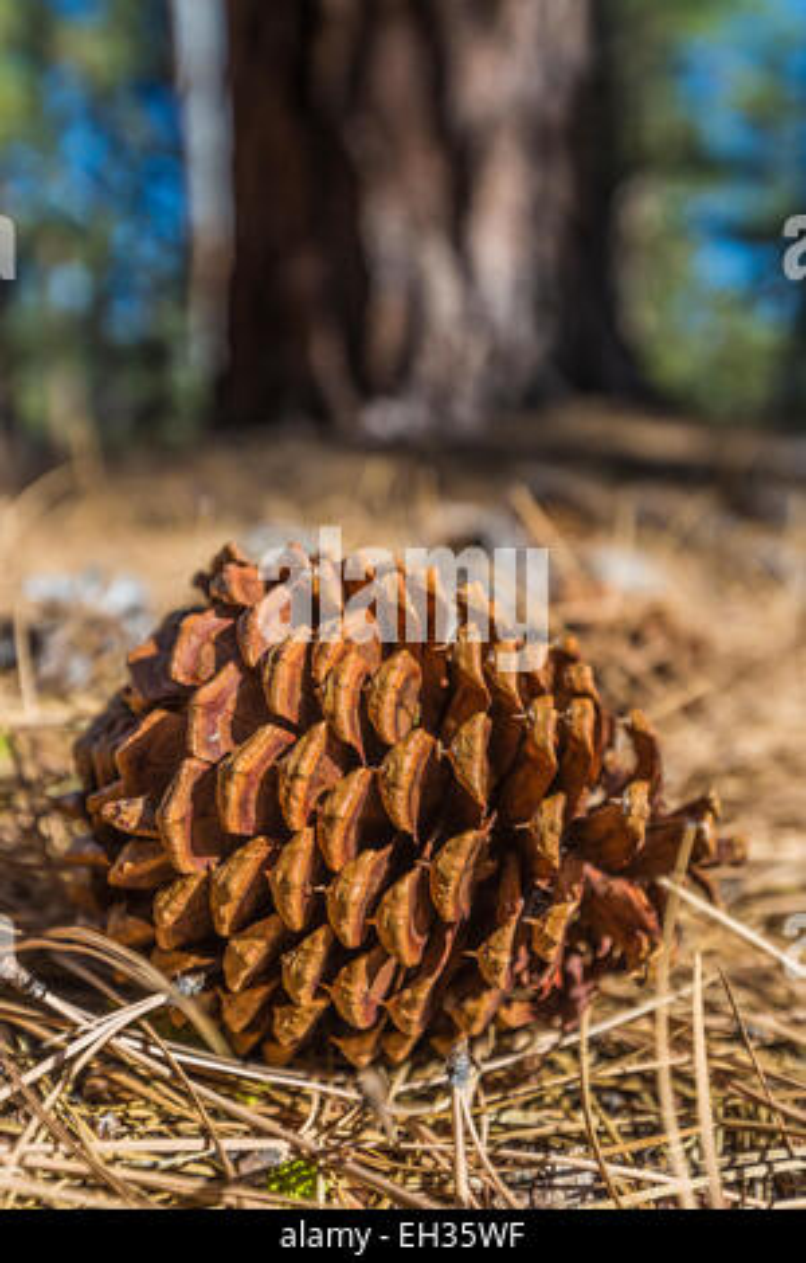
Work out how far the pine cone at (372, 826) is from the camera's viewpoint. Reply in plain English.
Estimated at 27.6 centimetres.
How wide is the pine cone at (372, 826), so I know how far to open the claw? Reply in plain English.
10.4 centimetres wide.
